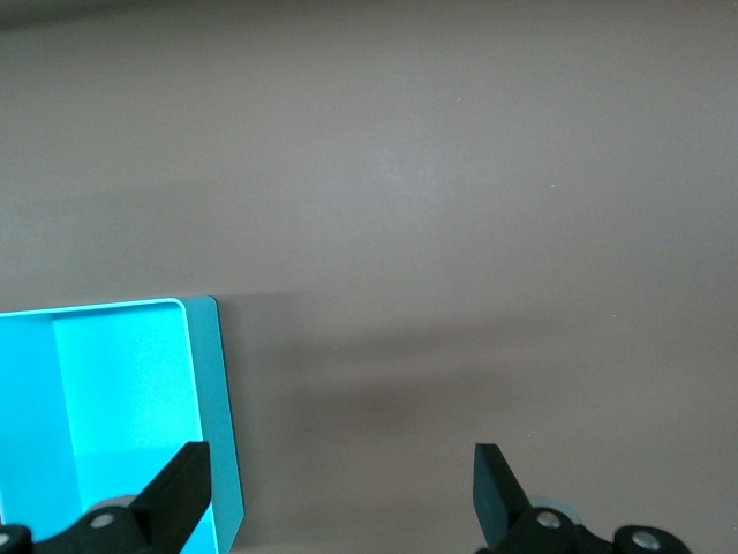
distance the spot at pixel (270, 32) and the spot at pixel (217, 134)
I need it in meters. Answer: Straight line: 0.136 m.
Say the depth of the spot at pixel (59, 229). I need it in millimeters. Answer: Its depth is about 566 mm.
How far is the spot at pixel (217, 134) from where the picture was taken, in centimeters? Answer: Approximately 54.4 cm.
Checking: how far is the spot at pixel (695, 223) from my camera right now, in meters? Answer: The camera is 0.524 m from the spot at pixel (695, 223).
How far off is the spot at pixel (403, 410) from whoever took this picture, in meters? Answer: Roughly 0.564 m.
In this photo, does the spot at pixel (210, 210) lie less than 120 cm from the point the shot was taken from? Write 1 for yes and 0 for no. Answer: 1
